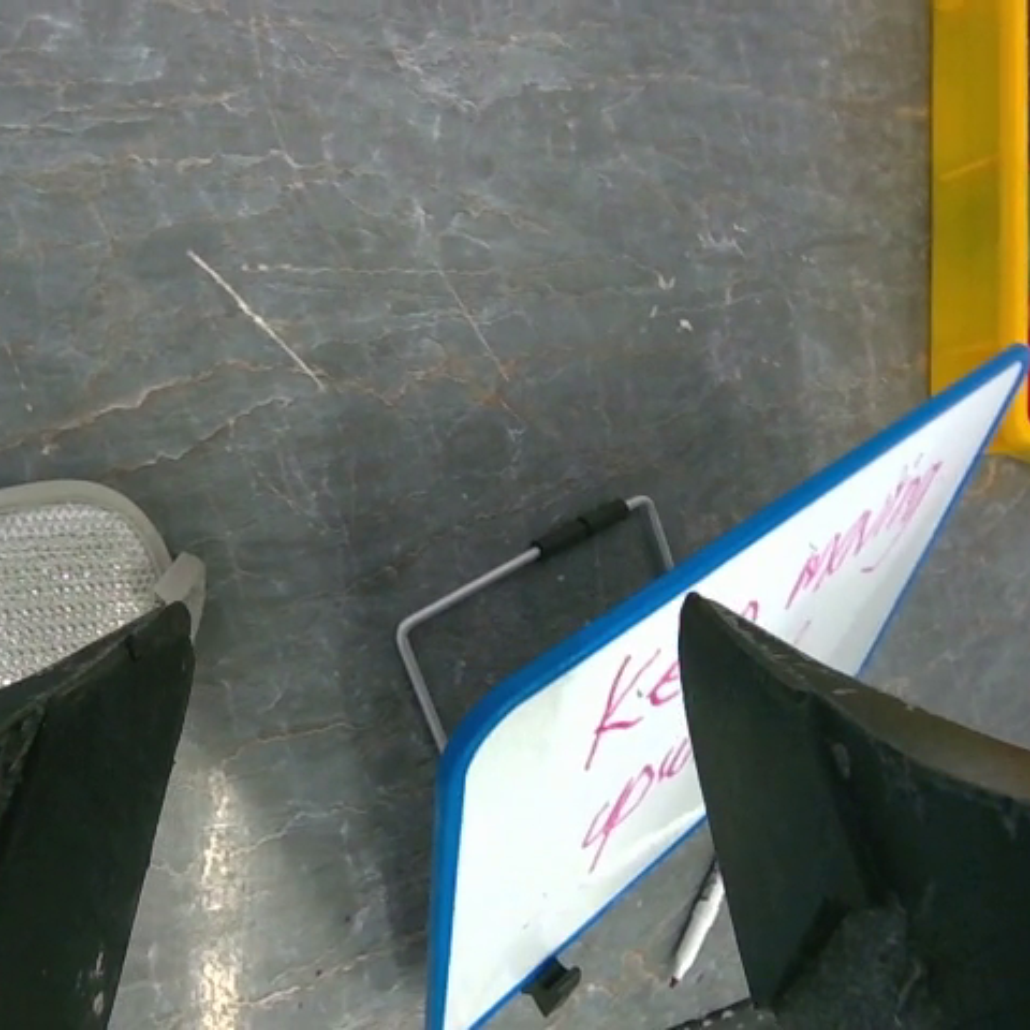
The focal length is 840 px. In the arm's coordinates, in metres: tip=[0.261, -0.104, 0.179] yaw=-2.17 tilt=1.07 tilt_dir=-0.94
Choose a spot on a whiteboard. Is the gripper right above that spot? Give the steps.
Whiteboard: pixel (567, 782)
Spot straight below the gripper: (185, 620)
Offset right in the image ≈ 0.081 m
Offset up in the image ≈ -0.045 m
Image right, in the arm's axes = (cos(yaw), sin(yaw)) = (cos(-2.17), sin(-2.17)) = (-0.564, -0.826)
Image up, in the arm's axes = (-sin(yaw), cos(yaw)) = (0.826, -0.564)
Move = offset right * image right + offset up * image up = 0.081 * (-0.564, -0.826) + (-0.045) * (0.826, -0.564) = (-0.083, -0.042) m
Target = tip + move = (0.261, -0.104) + (-0.083, -0.042) = (0.178, -0.146) m
Distance to move = sqrt((-0.083)^2 + (-0.042)^2) = 0.093 m
Lined up (within 0.02 m)? 0.093 >= 0.02, so no
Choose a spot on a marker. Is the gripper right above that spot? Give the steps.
Marker: pixel (681, 955)
Spot straight below the gripper: (185, 620)
Offset right in the image ≈ 0.245 m
Offset up in the image ≈ -0.167 m
Image right, in the arm's axes = (cos(yaw), sin(yaw)) = (cos(-2.17), sin(-2.17)) = (-0.564, -0.826)
Image up, in the arm's axes = (-sin(yaw), cos(yaw)) = (0.826, -0.564)
Move = offset right * image right + offset up * image up = 0.245 * (-0.564, -0.826) + (-0.167) * (0.826, -0.564) = (-0.276, -0.108) m
Target = tip + move = (0.261, -0.104) + (-0.276, -0.108) = (-0.015, -0.212) m
Distance to move = sqrt((-0.276)^2 + (-0.108)^2) = 0.296 m
Lined up (within 0.02 m)? 0.296 >= 0.02, so no
